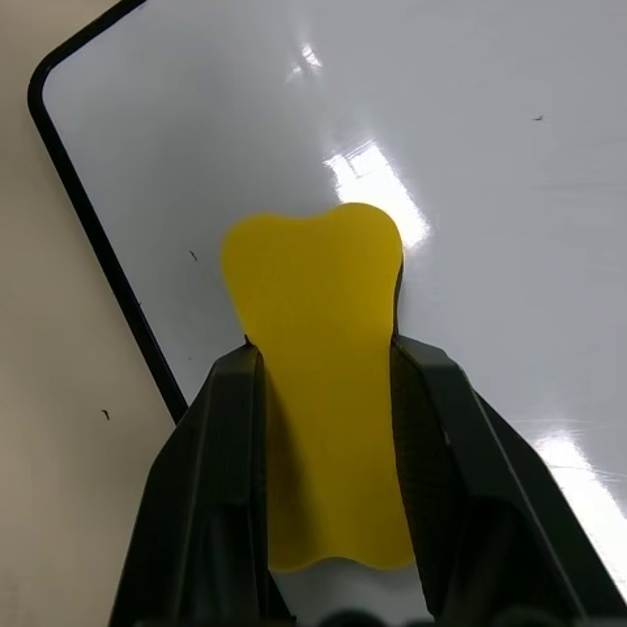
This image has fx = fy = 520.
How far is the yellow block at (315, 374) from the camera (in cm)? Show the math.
Physical size ~ 6.4 cm
Edge pixels: (310, 218), (322, 558)
Apparent size = sqrt((322 - 310)**2 + (558 - 218)**2) = 340 px
Distance from the camera = focal length * physical size / apparent size = 520 * 6.4 / 340 = 9.8 cm
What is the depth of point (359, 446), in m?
0.093
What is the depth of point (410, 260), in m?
0.113
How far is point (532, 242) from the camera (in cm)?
10.9
